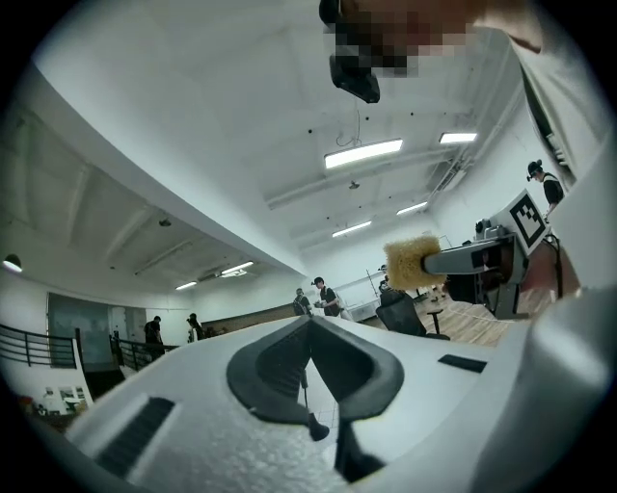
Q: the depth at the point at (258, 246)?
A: 1.941 metres
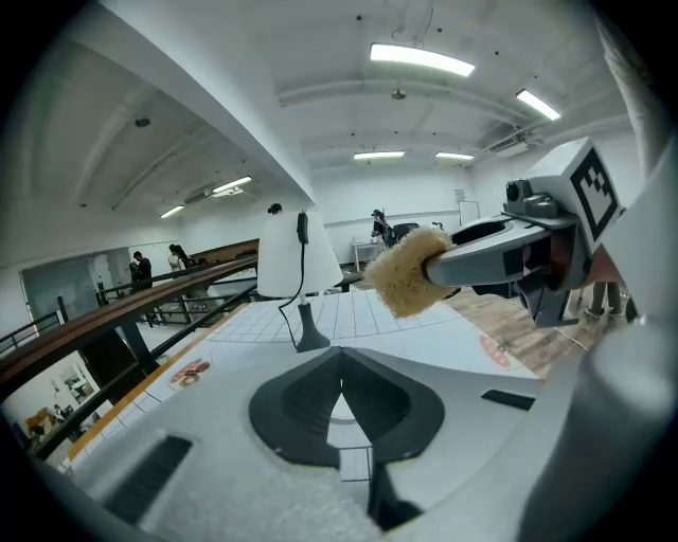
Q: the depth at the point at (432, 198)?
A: 4.723 metres
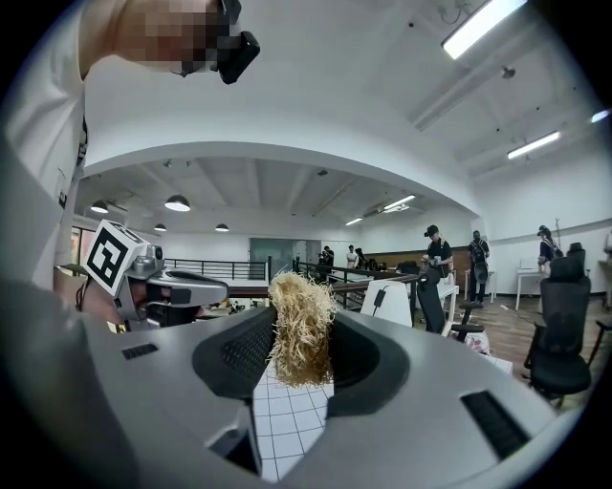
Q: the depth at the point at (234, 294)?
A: 0.923 metres
